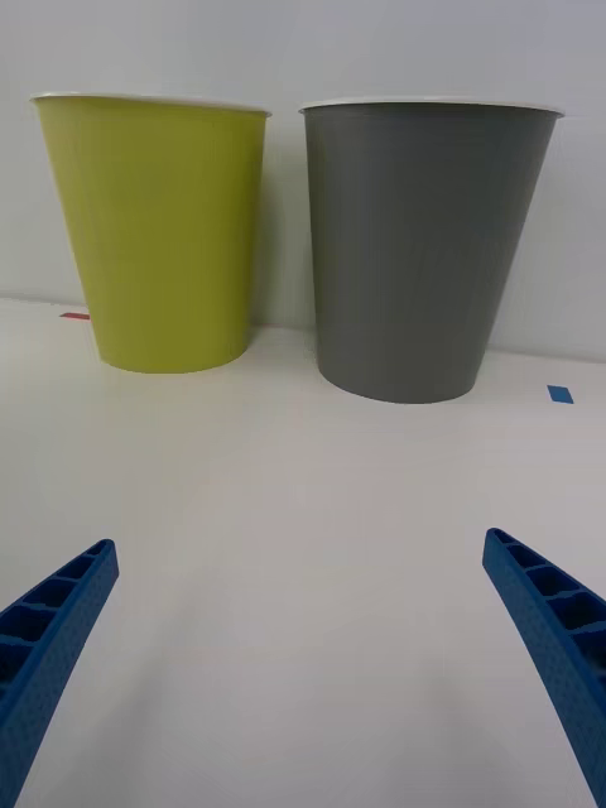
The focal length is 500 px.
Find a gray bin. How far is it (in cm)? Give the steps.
Position in the image: (415, 236)
Edges: (426, 402), (432, 102)
Apparent span = √((432 - 426)² + (402 - 102)²) = 300 px
Actual span ≈ 22.9 cm
Depth = focal length × actual span / apparent span = 500 × 22.9 / 300 = 38.2 cm
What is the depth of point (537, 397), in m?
0.46
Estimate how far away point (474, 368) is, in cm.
45.1
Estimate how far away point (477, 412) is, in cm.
42.8
